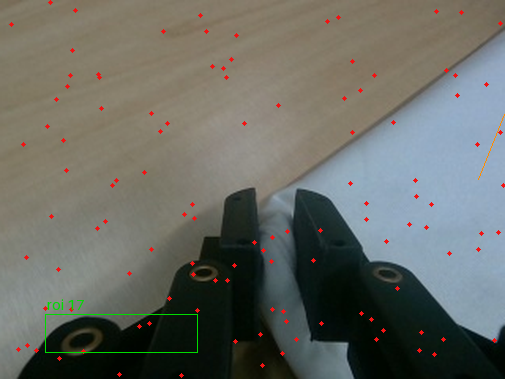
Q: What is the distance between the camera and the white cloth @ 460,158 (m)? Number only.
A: 0.144
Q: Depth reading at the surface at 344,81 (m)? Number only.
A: 0.160
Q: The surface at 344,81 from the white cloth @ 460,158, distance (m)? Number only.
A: 0.059
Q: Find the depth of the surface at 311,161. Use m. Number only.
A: 0.131
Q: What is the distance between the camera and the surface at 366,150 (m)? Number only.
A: 0.127
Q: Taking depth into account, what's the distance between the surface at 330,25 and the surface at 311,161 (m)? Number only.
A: 0.091
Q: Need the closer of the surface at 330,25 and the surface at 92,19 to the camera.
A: surface at 92,19
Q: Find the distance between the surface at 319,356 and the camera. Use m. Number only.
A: 0.079
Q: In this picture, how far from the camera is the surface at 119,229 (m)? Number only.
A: 0.107
